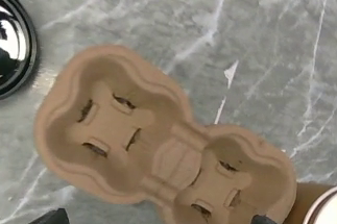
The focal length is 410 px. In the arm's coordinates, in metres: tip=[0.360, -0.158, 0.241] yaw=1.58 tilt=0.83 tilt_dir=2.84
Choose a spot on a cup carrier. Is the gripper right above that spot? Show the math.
Cup carrier: pixel (166, 155)
Spot straight below the gripper: (98, 175)
Gap right in the picture ≈ 0.051 m
Gap up in the picture ≈ 0.016 m
Picture right, in the arm's axes = (cos(yaw), sin(yaw)) = (cos(1.58), sin(1.58)) = (-0.009, 1.000)
Picture up, in the arm's axes = (-sin(yaw), cos(yaw)) = (-1.000, -0.009)
Move = gap right × picture right + gap up × picture up = 0.051 × (-0.009, 1.000) + 0.016 × (-1.000, -0.009) = (-0.016, 0.051) m
Target = tip + move = (0.360, -0.158) + (-0.016, 0.051) = (0.344, -0.107) m
Length of the move = √((-0.016)² + 0.051²) = 0.053 m
Lined up (within 0.02 m)? 0.053 ≥ 0.02, so no
